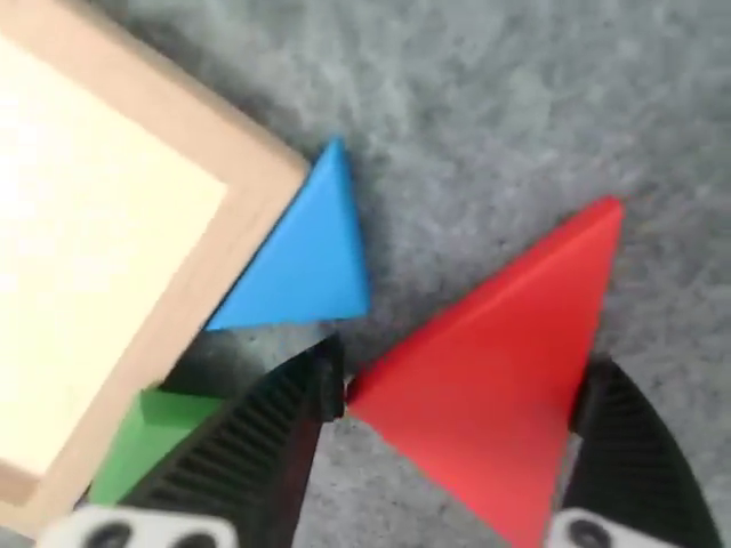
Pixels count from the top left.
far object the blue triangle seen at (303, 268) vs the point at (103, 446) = the point at (103, 446)
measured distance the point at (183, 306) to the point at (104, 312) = 0.8 inches
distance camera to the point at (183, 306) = 4.1 inches
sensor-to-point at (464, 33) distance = 3.4 inches
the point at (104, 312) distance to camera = 4.4 inches
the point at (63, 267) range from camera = 4.3 inches
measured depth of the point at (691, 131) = 3.7 inches
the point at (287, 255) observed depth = 4.0 inches
